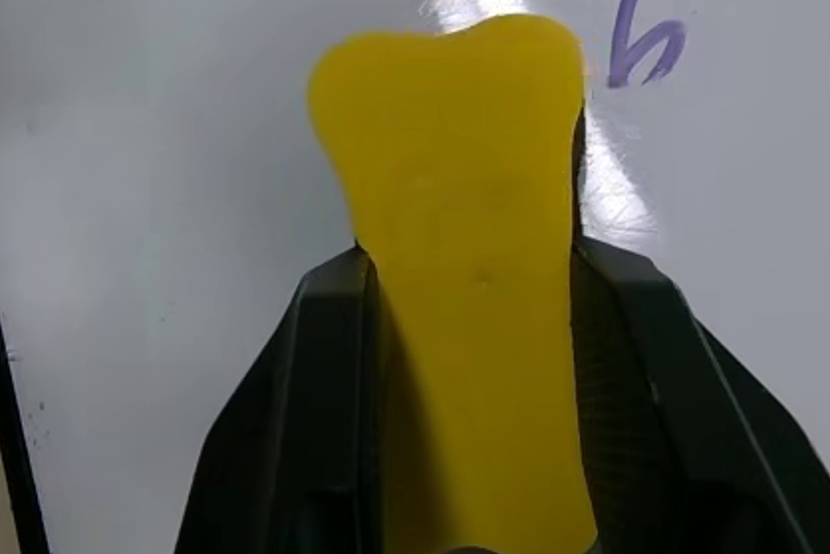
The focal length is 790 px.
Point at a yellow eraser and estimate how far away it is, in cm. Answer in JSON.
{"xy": [445, 132], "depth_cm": 9.6}
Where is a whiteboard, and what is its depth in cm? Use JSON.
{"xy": [825, 171], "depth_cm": 10.7}
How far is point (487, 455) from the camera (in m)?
0.090
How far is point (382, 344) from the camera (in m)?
0.092
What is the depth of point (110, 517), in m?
0.115
